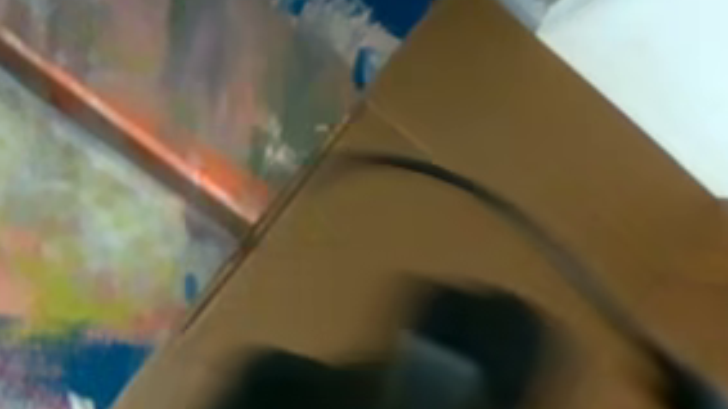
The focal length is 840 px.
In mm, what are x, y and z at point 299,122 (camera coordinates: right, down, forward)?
(-77, -104, 1139)

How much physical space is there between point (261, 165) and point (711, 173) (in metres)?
0.60

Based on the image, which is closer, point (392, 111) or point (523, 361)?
point (523, 361)

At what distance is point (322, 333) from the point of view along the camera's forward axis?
3.719 ft

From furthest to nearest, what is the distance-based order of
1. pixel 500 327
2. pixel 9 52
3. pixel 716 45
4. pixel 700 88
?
pixel 9 52
pixel 700 88
pixel 716 45
pixel 500 327

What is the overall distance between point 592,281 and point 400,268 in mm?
269

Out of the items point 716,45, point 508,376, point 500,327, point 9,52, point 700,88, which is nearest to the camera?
point 508,376

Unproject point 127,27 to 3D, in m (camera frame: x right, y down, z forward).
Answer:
(-0.283, -0.215, 1.122)

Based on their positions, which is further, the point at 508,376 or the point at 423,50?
the point at 423,50

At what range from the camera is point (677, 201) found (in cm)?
112.9

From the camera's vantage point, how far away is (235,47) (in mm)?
1130

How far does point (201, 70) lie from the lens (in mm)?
1129

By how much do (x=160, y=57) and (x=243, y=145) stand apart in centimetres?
14.4

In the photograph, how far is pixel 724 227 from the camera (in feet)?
3.54

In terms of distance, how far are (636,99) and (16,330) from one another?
842 mm

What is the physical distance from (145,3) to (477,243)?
512mm

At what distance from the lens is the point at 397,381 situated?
29.5 centimetres

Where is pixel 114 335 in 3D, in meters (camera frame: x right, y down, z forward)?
(-0.317, 0.174, 1.141)

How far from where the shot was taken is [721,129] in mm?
925

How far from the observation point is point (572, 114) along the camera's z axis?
1124mm

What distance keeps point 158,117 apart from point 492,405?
0.92 meters

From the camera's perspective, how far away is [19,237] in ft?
3.70

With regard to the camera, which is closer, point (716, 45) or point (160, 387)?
point (716, 45)
